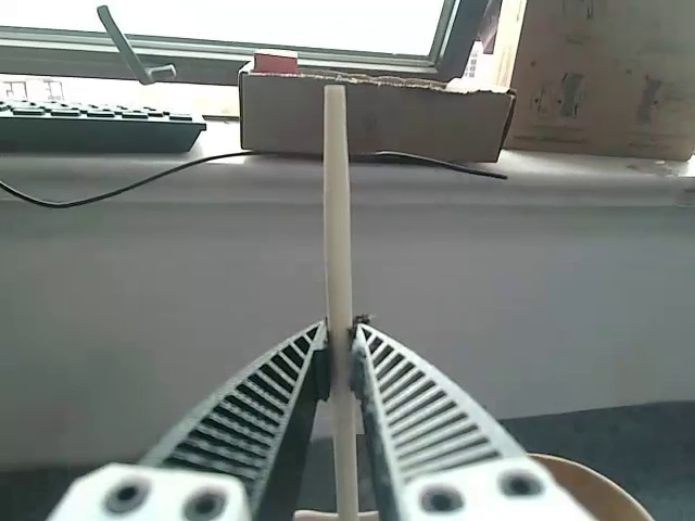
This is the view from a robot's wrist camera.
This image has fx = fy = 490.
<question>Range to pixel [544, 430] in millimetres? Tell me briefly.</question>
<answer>Along the camera's viewing axis, pixel [544, 430] is 496 mm out.</answer>
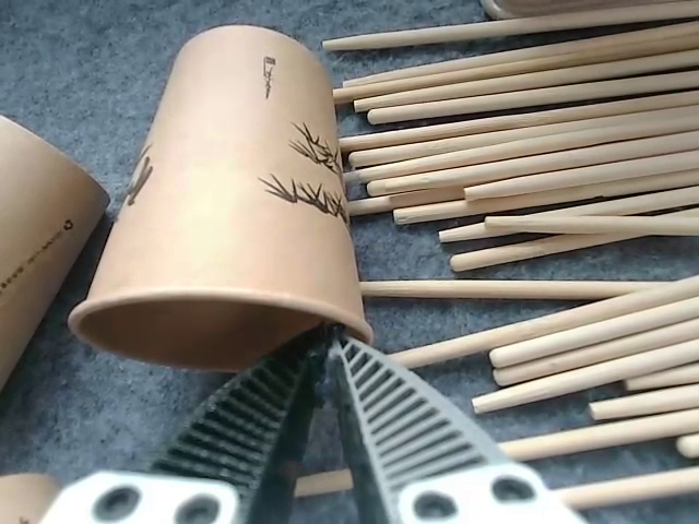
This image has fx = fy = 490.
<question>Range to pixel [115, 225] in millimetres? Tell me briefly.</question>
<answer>Along the camera's viewing axis, pixel [115, 225] is 125 mm out.</answer>
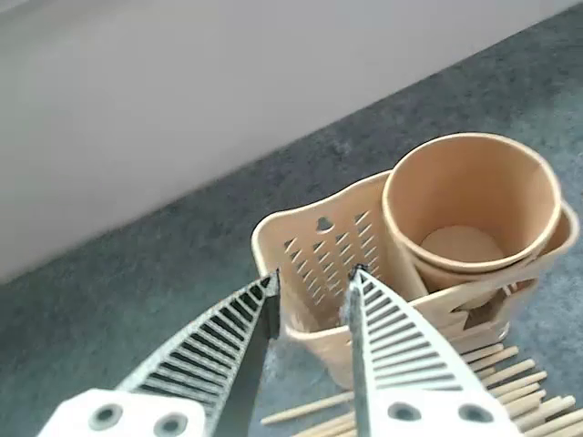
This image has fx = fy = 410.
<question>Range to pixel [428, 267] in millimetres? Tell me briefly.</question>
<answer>Along the camera's viewing axis, pixel [428, 267] is 189 mm out.</answer>
